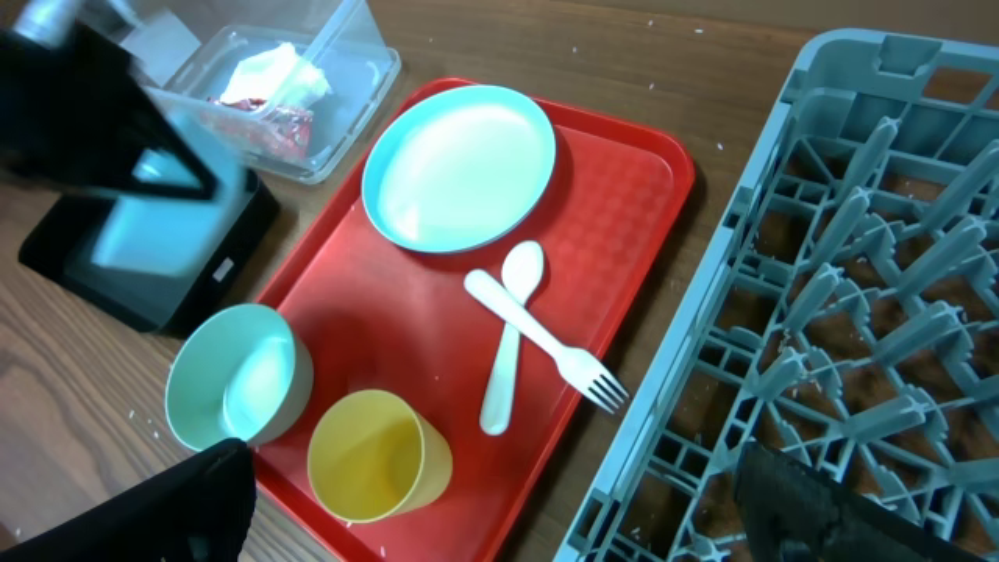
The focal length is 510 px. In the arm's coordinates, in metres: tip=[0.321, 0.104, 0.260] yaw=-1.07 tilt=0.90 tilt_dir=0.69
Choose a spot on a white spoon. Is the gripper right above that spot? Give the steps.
White spoon: pixel (525, 258)
Where the gripper would land: (575, 503)
Gap right in the picture ≈ -0.038 m
Gap up in the picture ≈ 0.187 m
Picture right, in the arm's axes = (cos(yaw), sin(yaw)) = (cos(-1.07), sin(-1.07)) = (0.480, -0.877)
Picture up, in the arm's axes = (-sin(yaw), cos(yaw)) = (0.877, 0.480)
Move = gap right × picture right + gap up × picture up = -0.038 × (0.480, -0.877) + 0.187 × (0.877, 0.480) = (0.146, 0.123) m
Goal = tip + move = (0.321, 0.104) + (0.146, 0.123) = (0.467, 0.227) m
Length of the move = √(0.146² + 0.123²) = 0.191 m
Lined up (within 0.02 m)? 0.191 ≥ 0.02, so no
